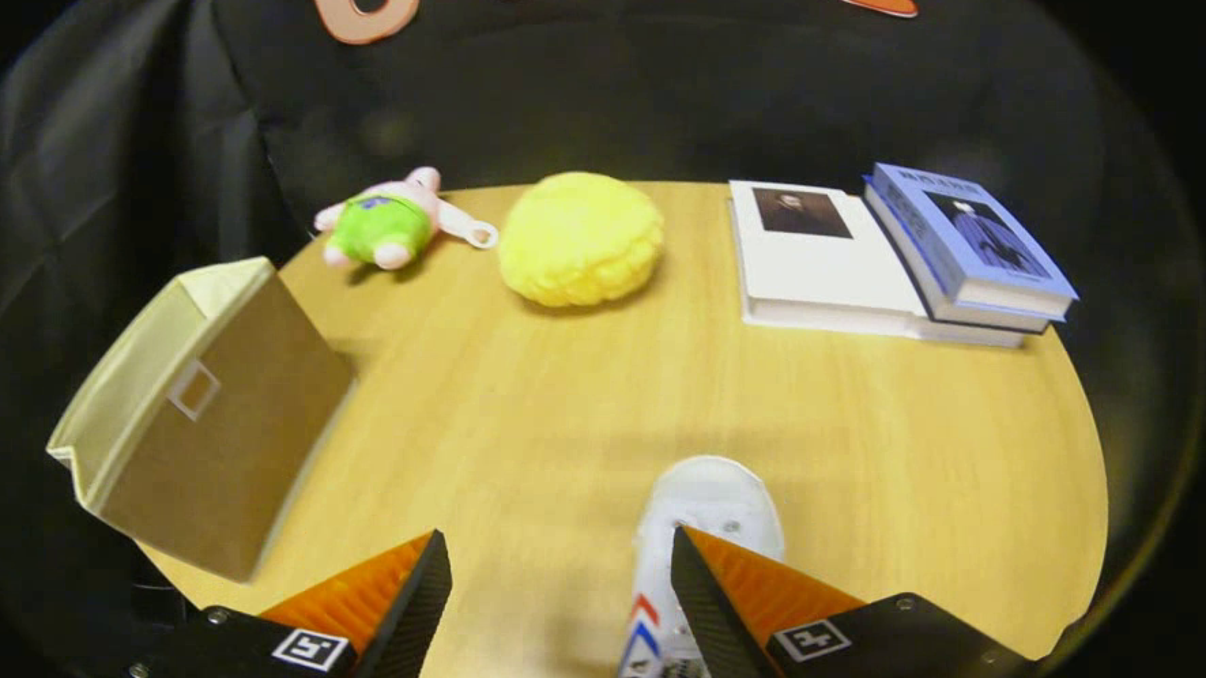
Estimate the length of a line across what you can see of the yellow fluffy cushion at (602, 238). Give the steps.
Real size ≈ 14.6 cm
Opposite edges: (500, 238), (662, 238)
Size in the image = 662 - 500 = 162 px
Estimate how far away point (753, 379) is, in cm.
33.0
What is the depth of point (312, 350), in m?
0.36
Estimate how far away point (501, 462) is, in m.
0.33
